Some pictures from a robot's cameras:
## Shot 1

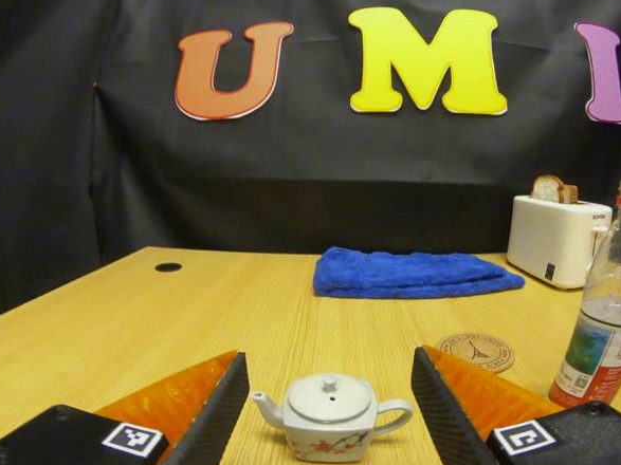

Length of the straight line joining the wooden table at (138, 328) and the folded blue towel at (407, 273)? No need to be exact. 40 centimeters
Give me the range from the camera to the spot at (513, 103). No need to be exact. 58 centimeters
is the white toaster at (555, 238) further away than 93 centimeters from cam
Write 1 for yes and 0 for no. 0
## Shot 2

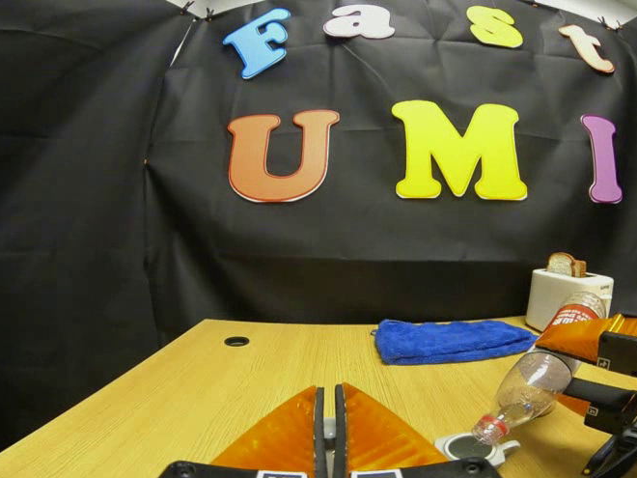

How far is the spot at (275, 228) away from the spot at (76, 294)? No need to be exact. 55 centimeters
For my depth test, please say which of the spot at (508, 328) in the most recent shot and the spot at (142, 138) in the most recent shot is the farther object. The spot at (142, 138) in the most recent shot
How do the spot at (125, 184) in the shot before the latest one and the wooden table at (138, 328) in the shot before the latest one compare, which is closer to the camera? The wooden table at (138, 328) in the shot before the latest one
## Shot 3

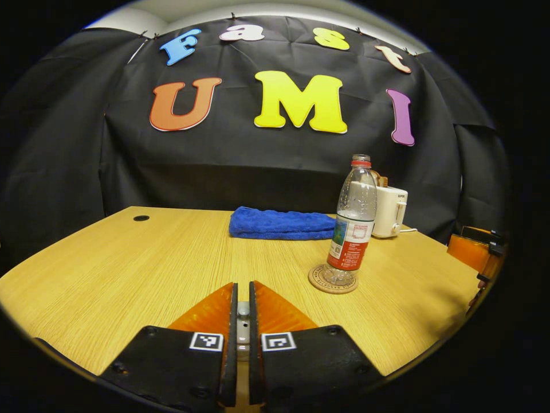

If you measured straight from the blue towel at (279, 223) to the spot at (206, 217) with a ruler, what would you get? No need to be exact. 25 centimeters
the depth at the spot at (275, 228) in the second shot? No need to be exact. 76 centimeters
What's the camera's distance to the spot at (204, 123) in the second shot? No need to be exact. 84 centimeters
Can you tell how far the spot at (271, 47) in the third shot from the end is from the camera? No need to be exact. 69 centimeters
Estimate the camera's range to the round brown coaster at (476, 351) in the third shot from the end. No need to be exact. 31 centimeters
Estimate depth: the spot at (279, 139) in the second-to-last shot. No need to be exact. 81 centimeters
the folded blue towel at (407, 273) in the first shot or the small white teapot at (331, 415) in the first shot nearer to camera The small white teapot
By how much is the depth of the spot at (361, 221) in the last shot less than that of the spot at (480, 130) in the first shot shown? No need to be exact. 37 centimeters
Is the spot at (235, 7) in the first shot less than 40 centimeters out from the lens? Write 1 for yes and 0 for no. 0
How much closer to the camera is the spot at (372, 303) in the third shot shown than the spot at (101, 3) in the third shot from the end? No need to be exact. 44 centimeters
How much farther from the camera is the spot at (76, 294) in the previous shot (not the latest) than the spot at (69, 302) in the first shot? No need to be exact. 17 centimeters
